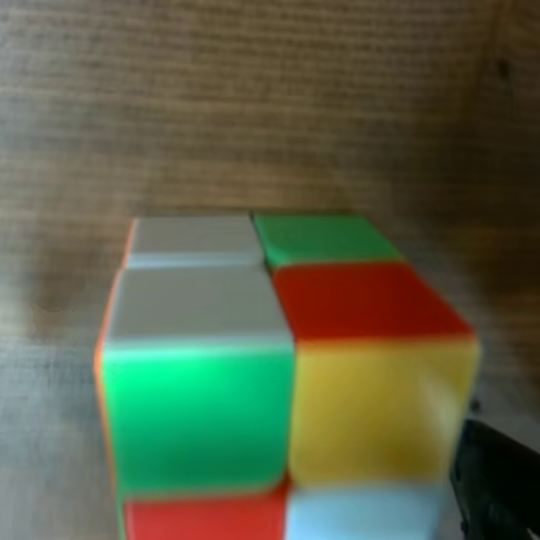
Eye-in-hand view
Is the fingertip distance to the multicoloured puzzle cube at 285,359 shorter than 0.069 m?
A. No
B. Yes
B.
